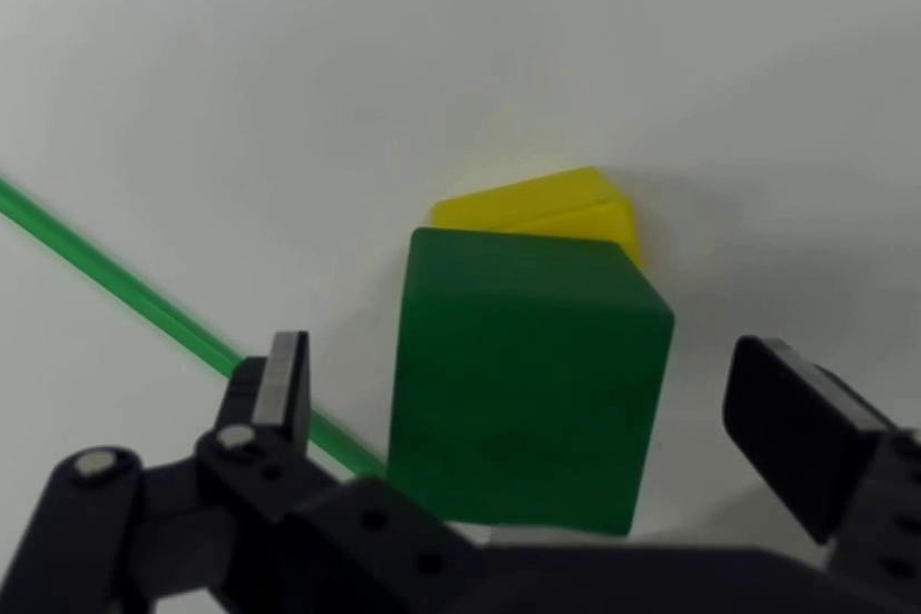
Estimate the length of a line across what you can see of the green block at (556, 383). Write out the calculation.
Physical span ≈ 5.0 cm
Edge pixels: (395, 369), (658, 393)
Span in the image = √((658 - 395)² + (393 - 369)²) = 264 px
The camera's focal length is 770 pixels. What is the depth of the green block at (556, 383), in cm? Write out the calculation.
Depth = focal length × physical span / span in the image = 770 × 5.0 / 264 = 14.6 cm
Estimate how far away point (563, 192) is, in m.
0.20
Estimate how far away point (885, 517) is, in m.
0.09
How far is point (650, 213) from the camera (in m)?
0.23
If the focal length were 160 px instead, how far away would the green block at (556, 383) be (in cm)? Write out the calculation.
Depth = focal length × physical span / span in the image = 160 × 5.0 / 264 = 3.0 cm
